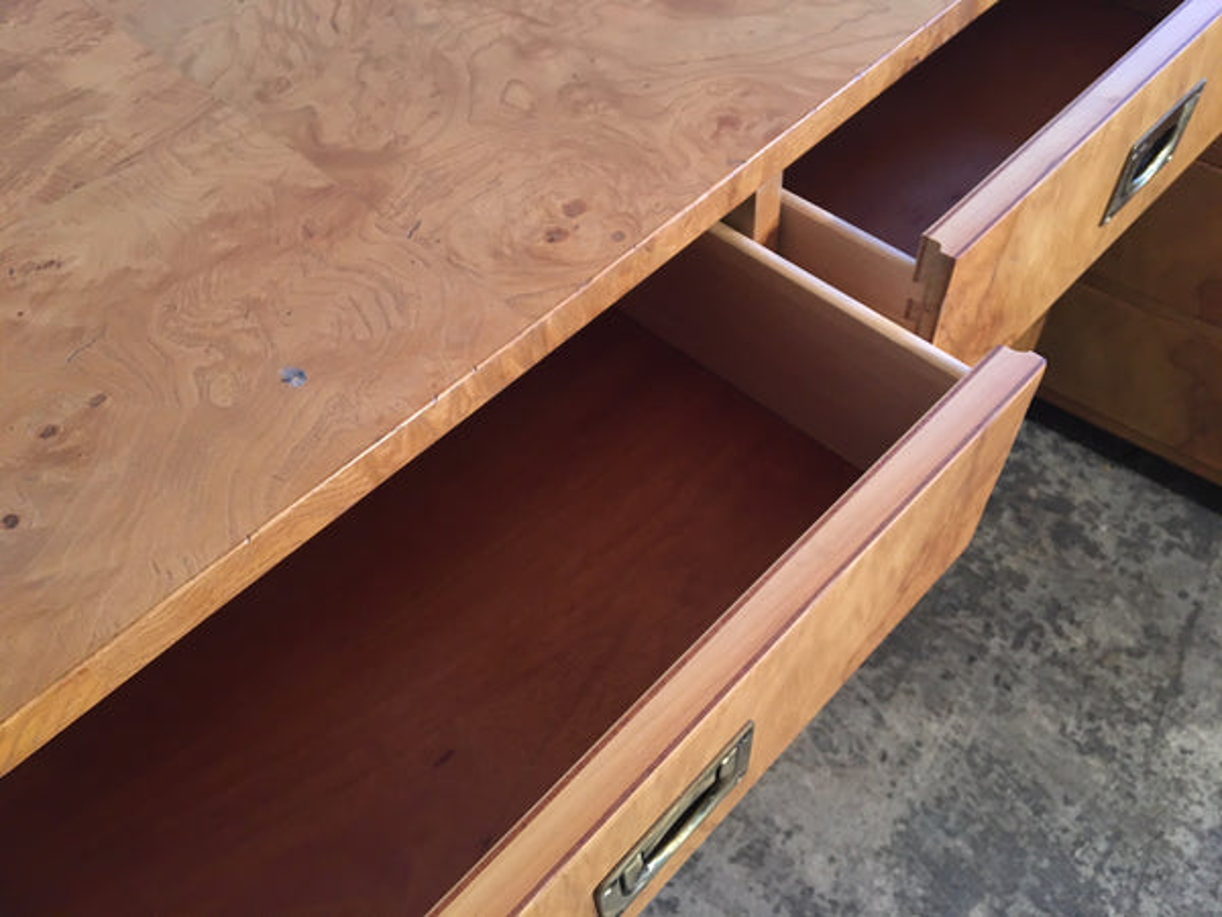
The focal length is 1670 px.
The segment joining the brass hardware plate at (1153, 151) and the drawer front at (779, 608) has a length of 35.0 cm.
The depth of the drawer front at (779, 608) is 64.3 cm.
